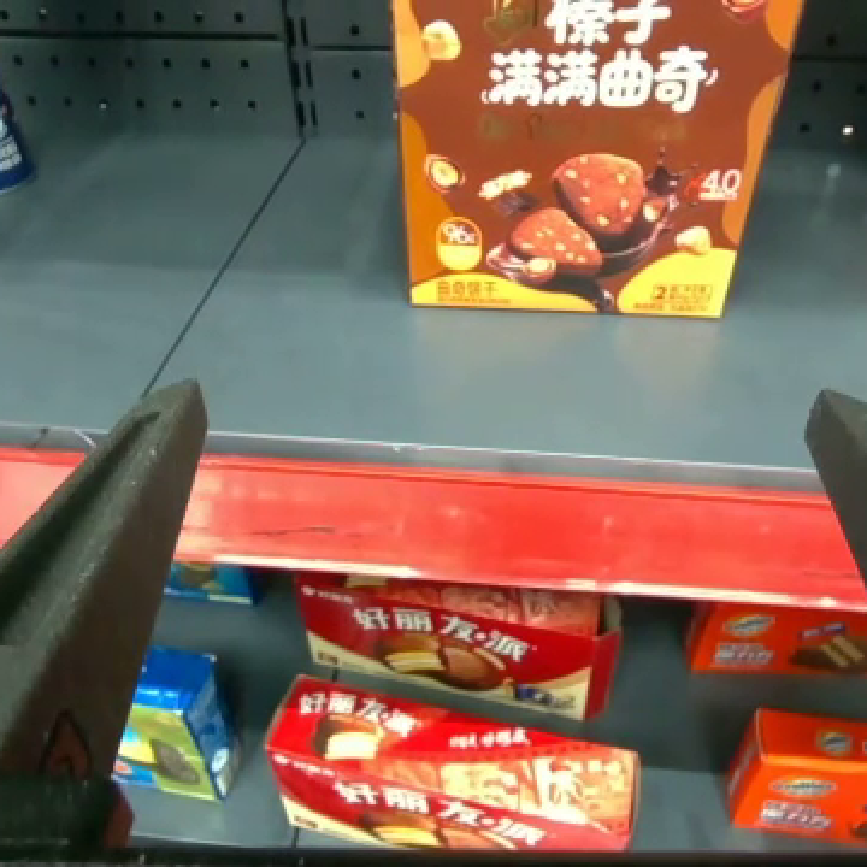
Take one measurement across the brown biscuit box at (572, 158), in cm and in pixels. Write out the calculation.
Real span: about 13.2 cm
Edge pixels: (403, 158), (759, 158)
Apparent span = 759 - 403 = 356 px
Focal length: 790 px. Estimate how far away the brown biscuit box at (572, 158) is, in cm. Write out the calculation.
Depth = focal length * real span / apparent span = 790 * 13.2 / 356 = 29.3 cm
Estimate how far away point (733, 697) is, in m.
0.65
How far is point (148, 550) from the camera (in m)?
0.10
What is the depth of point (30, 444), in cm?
29.1
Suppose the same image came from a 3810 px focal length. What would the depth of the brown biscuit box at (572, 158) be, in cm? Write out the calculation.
Depth = focal length * real span / apparent span = 3810 * 13.2 / 356 = 141.3 cm
